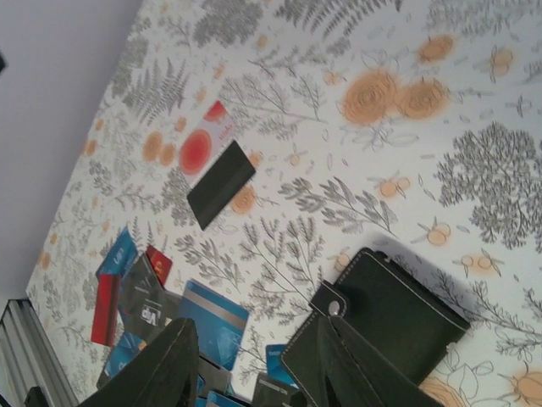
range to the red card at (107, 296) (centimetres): 45.8
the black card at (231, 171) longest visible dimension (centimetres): 8.3
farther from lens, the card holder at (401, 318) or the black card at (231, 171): black card
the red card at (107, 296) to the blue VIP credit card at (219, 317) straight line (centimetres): 20.1
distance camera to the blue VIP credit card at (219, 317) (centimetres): 33.1
